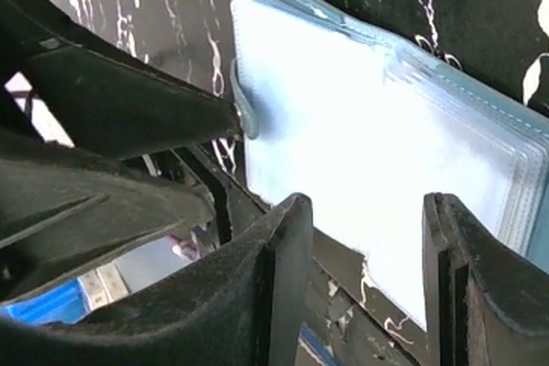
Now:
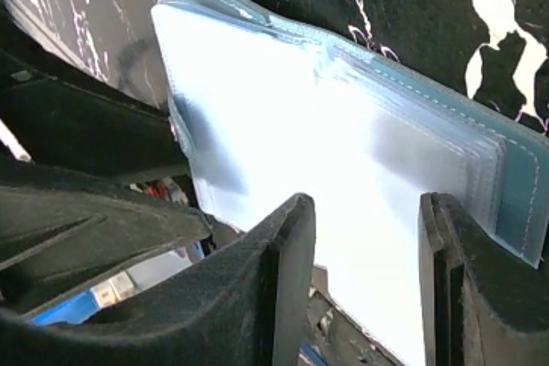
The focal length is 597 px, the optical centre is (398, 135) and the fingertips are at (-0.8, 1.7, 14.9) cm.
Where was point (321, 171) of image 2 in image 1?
[376, 164]
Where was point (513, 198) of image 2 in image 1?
out of view
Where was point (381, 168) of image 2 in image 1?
[433, 164]
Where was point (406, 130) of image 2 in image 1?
[461, 131]
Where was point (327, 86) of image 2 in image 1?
[391, 86]
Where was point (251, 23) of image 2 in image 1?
[327, 22]
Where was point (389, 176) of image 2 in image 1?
[440, 171]
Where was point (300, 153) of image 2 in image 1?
[354, 148]
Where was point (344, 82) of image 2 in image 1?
[407, 83]
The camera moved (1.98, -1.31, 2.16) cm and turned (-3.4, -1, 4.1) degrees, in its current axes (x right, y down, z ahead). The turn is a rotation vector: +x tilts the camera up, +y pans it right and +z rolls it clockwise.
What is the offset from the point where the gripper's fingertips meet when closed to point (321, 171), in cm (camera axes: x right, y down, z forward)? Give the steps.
Match in image 1: (376, 164)
Lens distortion: small
Corrected for the turn = (376, 164) rotated by (3.4, 1, -4.1) degrees = (387, 130)
Disparity in x = 387 - 321 = 66 px
Pixels from centre = 387 - 398 = -11 px
Depth = (focal length · move right - pixels from centre · move ahead) / disparity = (597 · 1.98 - (-11) · 2.16) / 66 = (1182.06 - (-23.76)) / 66 = 1205.82 / 66 = 18.3 cm
Right of the camera = (x - centre x) · depth / focal length = (321 - 398) · 18.3 / 597 = -2.4 cm
Down from the camera = (y - centre y) · depth / focal length = (171 - 135) · 18.3 / 597 = 1.1 cm
From the fingertips = (right, down, depth) - fingertips = (-2.4, 1.1, 18.3) - (-0.8, 1.7, 14.9) = (-1.6, -0.6, 3.4) cm
Between the fingers? no
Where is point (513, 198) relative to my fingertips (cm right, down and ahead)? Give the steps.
Match in image 1: out of view, so can't triangulate
Depth by eye ≈ 14.0 cm
Right of the camera = (x - centre x) · depth / focal length = (513 - 398) · 14.0 / 597 = 2.7 cm
Down from the camera = (y - centre y) · depth / focal length = (198 - 135) · 14.0 / 597 = 1.5 cm
From the fingertips = (right, down, depth) - fingertips = (2.7, 1.5, 14.0) - (-0.8, 1.7, 14.9) = (3.5, -0.2, -0.9) cm
Between the fingers? maybe
